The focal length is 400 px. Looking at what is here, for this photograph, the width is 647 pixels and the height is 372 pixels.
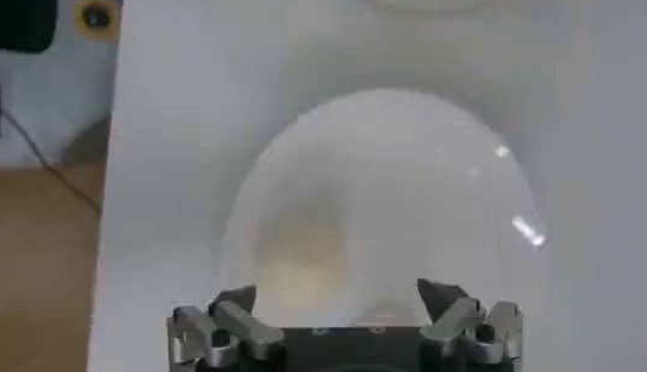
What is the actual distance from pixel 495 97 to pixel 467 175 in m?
0.095

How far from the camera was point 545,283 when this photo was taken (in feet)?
1.378

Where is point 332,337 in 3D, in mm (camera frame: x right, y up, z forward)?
(3, -50, 130)

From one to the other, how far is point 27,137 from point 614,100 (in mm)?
947

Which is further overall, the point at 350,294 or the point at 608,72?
the point at 608,72

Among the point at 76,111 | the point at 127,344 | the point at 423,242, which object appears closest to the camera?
the point at 127,344

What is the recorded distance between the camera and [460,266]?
39.5 cm

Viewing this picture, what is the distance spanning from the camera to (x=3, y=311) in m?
0.867

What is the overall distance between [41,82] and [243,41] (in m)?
0.598

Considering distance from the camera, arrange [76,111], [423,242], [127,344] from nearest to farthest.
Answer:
[127,344] < [423,242] < [76,111]

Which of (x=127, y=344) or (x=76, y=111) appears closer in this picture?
(x=127, y=344)

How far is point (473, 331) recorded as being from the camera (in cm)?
13.5

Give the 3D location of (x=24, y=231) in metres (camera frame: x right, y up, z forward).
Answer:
(-0.684, -0.104, 0.889)

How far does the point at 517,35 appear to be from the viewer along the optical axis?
43.7 cm

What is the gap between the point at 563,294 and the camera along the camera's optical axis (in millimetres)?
429

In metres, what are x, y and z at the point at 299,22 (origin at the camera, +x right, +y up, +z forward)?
(-0.023, 0.155, 0.381)

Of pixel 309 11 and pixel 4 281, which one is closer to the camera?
pixel 309 11

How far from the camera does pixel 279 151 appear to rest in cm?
36.0

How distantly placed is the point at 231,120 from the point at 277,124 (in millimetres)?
42

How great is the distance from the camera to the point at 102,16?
767 millimetres

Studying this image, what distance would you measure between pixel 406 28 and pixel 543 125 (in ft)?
0.607

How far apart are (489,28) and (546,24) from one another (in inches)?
2.97

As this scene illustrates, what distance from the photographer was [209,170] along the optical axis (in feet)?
1.142
